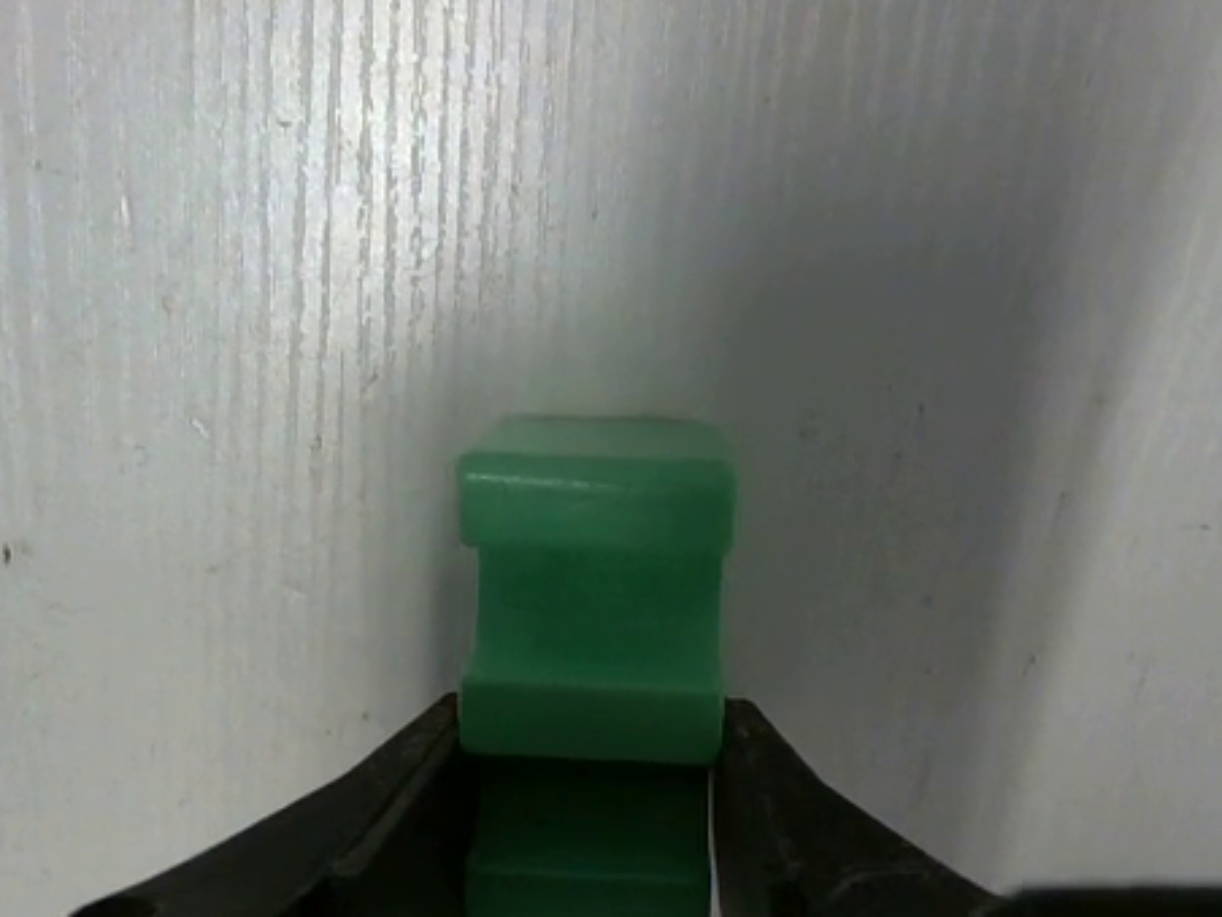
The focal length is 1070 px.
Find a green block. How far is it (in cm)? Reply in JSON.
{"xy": [585, 848], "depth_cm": 12.6}
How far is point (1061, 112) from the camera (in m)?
0.13
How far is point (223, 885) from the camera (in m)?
0.08
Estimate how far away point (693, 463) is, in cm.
11.1
